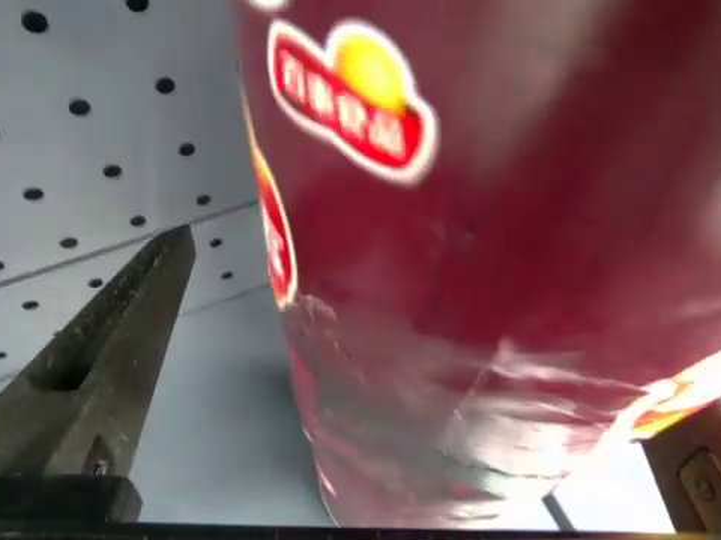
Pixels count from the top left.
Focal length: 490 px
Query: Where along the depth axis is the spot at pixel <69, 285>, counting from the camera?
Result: 187 mm.
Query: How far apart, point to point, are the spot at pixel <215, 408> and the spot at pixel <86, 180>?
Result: 93 mm.
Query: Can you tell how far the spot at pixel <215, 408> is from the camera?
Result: 188 mm.
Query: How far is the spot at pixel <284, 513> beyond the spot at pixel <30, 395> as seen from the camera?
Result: 100 mm.
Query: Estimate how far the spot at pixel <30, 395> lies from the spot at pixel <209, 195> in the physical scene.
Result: 123 mm.
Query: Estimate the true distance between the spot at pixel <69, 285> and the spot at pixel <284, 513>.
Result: 117 mm.
